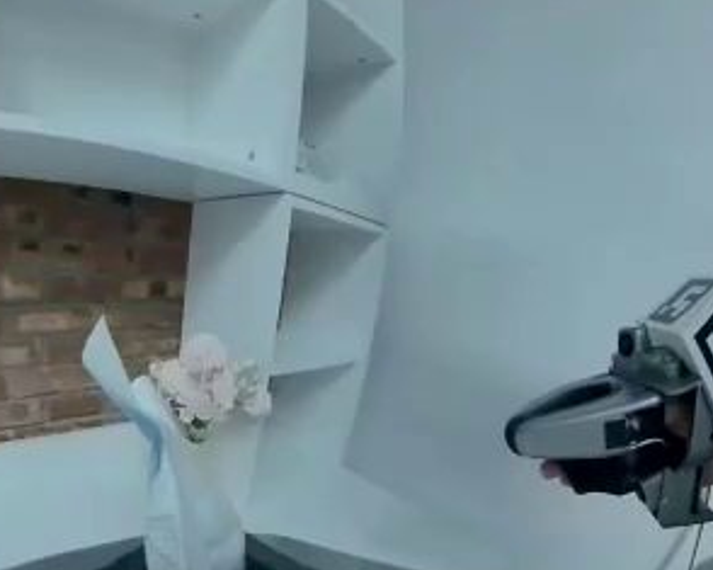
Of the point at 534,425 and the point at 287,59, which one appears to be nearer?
the point at 534,425

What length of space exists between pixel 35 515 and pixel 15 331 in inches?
12.14

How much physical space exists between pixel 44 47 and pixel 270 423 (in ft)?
2.833

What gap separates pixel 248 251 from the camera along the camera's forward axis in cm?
53.1

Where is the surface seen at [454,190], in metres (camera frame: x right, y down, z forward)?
(0.262, -0.247, 1.036)

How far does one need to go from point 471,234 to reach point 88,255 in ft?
2.920

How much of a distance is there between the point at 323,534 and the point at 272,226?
489 millimetres

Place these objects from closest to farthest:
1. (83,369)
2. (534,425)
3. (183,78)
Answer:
1. (534,425)
2. (83,369)
3. (183,78)

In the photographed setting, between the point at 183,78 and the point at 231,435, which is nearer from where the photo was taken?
the point at 231,435

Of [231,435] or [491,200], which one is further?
[491,200]

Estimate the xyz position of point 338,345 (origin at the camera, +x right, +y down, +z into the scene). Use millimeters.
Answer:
(-34, 122, 763)

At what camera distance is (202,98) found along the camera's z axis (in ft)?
1.880

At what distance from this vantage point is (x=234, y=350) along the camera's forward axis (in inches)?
21.12

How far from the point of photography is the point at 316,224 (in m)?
0.683

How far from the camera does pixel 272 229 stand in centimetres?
50.6

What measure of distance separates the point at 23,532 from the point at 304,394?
61.9cm

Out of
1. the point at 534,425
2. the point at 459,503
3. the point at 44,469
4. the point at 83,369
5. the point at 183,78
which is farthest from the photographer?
the point at 459,503

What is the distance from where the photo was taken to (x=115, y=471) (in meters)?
0.474

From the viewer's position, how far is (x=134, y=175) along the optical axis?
0.417 metres

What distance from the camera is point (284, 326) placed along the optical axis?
2.768ft

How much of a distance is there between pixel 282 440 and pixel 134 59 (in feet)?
2.662

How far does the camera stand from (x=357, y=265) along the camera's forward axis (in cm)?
75.4

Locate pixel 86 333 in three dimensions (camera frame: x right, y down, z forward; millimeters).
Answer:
(-468, 73, 524)
